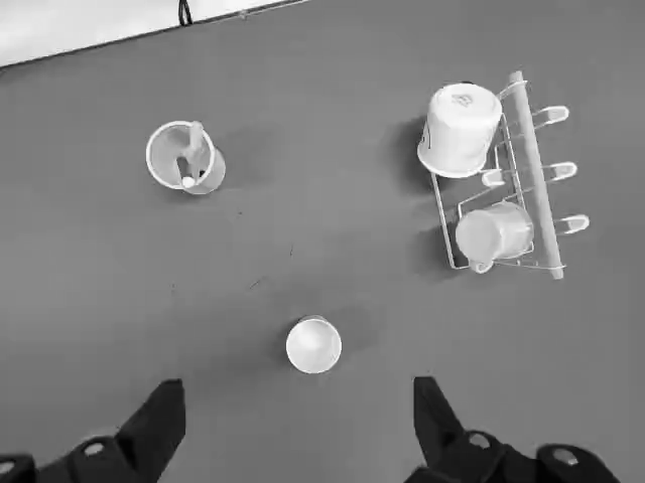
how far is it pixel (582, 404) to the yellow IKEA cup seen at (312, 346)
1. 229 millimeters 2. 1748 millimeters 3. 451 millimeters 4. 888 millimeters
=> 3
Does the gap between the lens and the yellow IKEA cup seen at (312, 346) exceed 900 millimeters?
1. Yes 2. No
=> 2
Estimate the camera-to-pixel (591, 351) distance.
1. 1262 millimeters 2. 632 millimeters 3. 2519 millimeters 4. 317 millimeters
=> 2
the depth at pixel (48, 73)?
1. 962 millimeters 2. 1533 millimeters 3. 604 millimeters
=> 3
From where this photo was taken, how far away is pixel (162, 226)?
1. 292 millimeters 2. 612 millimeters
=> 2
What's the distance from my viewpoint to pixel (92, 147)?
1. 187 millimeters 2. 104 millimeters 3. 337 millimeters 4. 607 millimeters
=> 4
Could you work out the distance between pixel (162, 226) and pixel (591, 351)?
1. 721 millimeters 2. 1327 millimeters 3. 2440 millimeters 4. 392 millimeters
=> 1
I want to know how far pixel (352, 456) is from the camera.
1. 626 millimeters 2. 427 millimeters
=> 1
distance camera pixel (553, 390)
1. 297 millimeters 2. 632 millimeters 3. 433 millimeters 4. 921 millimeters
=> 2
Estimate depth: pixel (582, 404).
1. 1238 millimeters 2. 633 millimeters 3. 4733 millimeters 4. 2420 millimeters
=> 2
